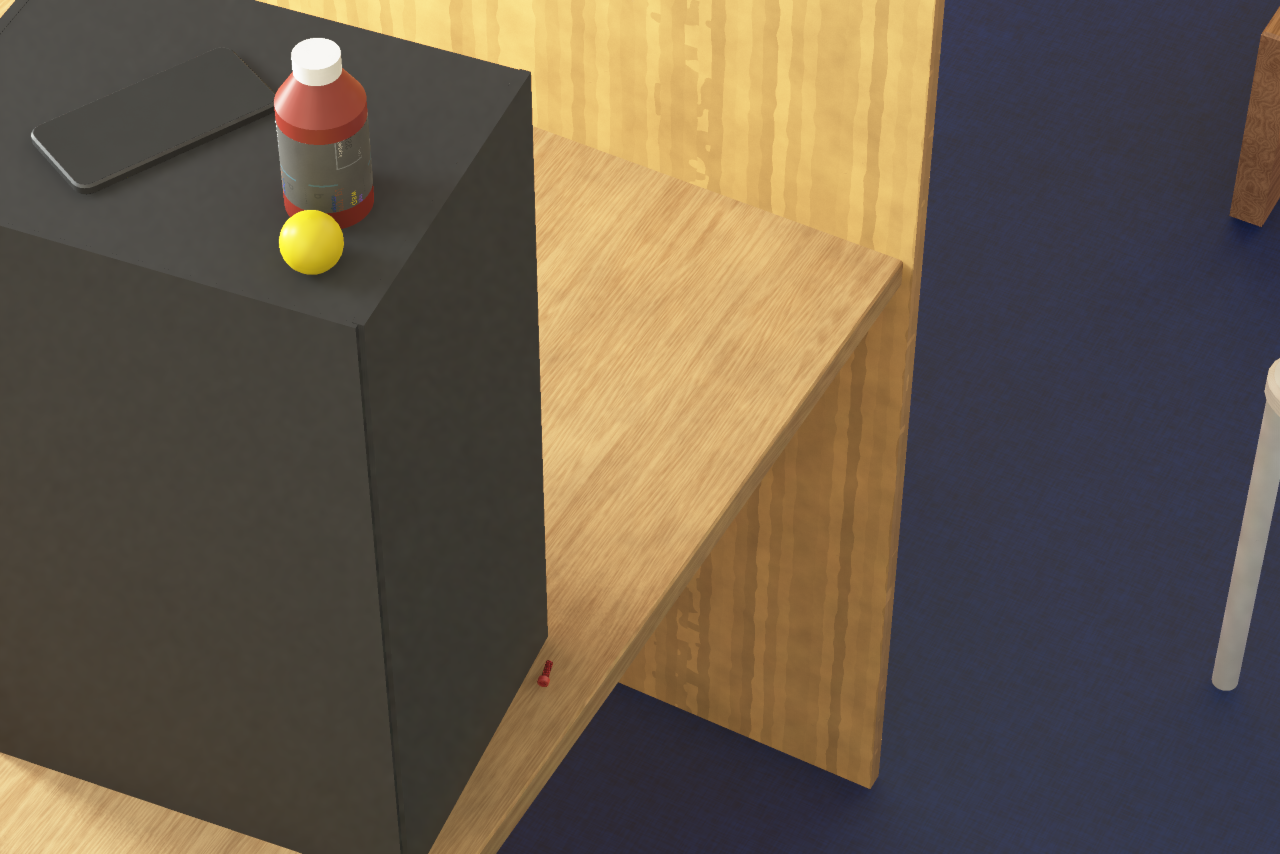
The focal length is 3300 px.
Prompt: From the camera's point of view, which is nearer: the ball at (311, 242) or the bolt at (545, 674)?
Response: The closer one is the ball.

Prompt: Nearer to camera: the bottle at (324, 136), or the spot at (237, 718)?
Response: That's the bottle at (324, 136).

Prompt: Tell me if the spot at (274, 411) is farther away than the spot at (869, 42).
Response: Nope

Prompt: Can you tell how far the spot at (103, 728) is from the camera? (Unit: m)
Response: I'd say 2.44 m.

Prompt: What's the distance to the spot at (144, 707) from the camera position? (Unit: m)
Response: That's 2.40 m.

Prompt: Is it more than 1 m from the camera to the spot at (168, 581)?
Response: Yep

Prompt: Tell me the distance from the viewpoint to the spot at (1072, 358). (Unit: m)
Response: The camera is 3.87 m from the spot at (1072, 358).

Prompt: Say how far the bolt at (545, 674) is from the ball at (311, 242). (Unit: m)
Response: My estimate is 0.63 m.

